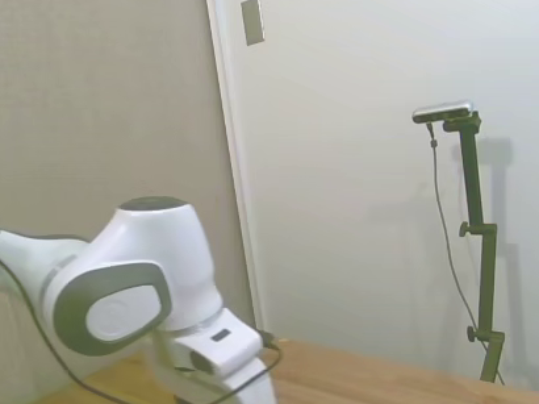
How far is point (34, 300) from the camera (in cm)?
52.1
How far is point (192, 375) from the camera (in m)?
0.601
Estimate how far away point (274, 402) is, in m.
0.557
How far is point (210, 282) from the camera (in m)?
0.548
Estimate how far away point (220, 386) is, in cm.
56.7
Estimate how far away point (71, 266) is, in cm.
48.2
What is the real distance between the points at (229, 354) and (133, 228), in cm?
15.7
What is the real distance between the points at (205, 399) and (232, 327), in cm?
10.2
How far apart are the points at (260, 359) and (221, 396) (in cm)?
6.4
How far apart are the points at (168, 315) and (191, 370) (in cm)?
9.4
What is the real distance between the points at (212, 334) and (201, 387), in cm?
8.3
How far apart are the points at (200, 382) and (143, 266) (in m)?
0.171
